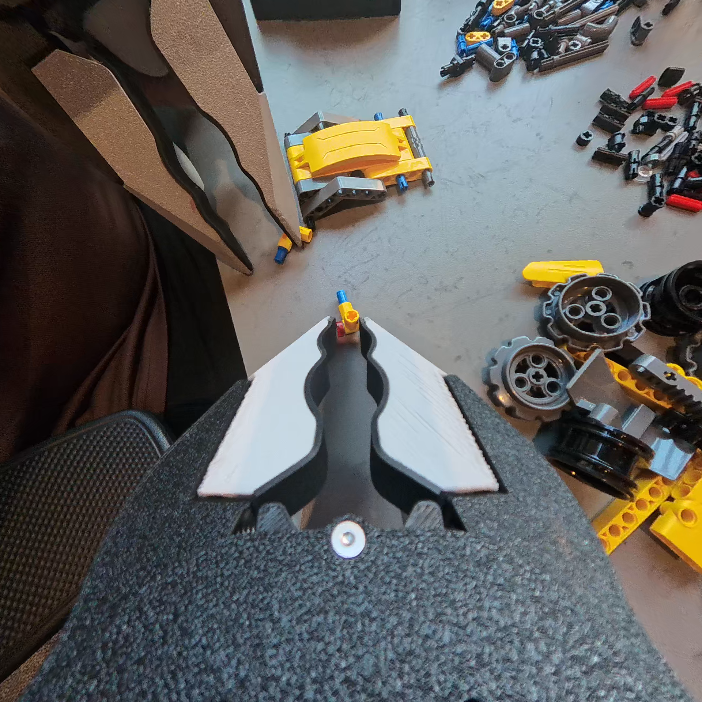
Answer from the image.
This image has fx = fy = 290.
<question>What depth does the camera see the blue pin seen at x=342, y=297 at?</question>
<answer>15.5 cm</answer>
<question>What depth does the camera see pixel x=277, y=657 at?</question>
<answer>3.9 cm</answer>
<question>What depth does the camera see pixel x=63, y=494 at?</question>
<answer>14.9 cm</answer>
